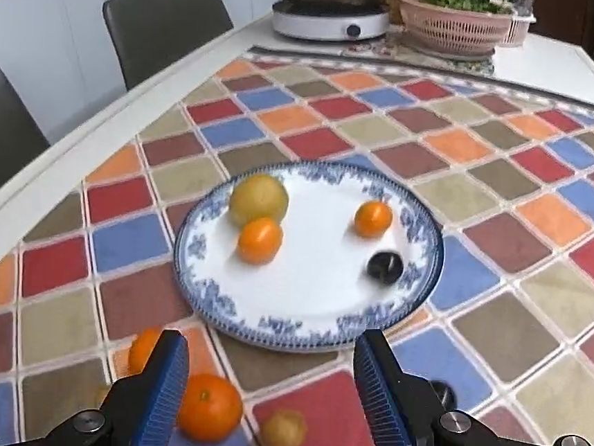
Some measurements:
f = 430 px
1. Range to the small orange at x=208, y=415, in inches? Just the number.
8.5
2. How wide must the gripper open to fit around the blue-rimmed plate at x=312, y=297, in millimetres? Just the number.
214
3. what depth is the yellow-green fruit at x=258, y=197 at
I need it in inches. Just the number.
13.5
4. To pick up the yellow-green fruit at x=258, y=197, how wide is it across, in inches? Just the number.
1.9
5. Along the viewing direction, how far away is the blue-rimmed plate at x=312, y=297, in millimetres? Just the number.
310
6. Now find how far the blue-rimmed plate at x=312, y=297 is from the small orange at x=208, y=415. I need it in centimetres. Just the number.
12.5
